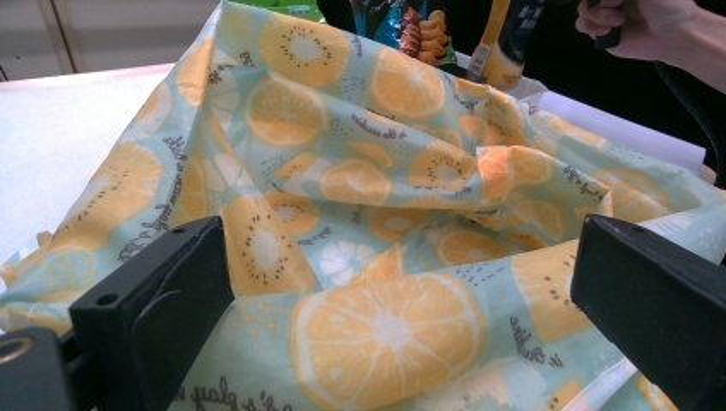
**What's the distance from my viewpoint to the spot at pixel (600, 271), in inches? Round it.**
I'd say 3 in.

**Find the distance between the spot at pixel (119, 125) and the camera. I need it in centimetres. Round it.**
That's 33 cm.

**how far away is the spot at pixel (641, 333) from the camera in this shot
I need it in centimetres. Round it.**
Around 7 cm.

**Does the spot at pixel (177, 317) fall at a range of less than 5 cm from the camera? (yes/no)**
No

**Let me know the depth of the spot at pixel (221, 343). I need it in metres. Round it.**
Roughly 0.08 m from the viewpoint.

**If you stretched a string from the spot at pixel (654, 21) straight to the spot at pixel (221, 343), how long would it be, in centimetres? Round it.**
About 49 cm.

